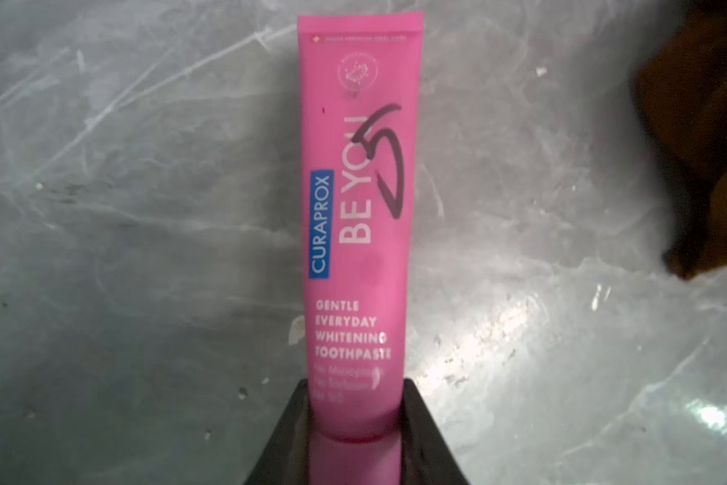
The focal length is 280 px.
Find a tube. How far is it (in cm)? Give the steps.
Pixel: (354, 197)
Edge pixels: (302, 248), (408, 248)
Size in the image = 408 - 302 = 106 px
Actual size ≈ 3.1 cm
Distance from the camera = focal length · actual size / size in the image = 280 · 3.1 / 106 = 8.2 cm
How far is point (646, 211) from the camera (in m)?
0.149
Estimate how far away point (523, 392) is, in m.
0.136
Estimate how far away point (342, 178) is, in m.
0.083
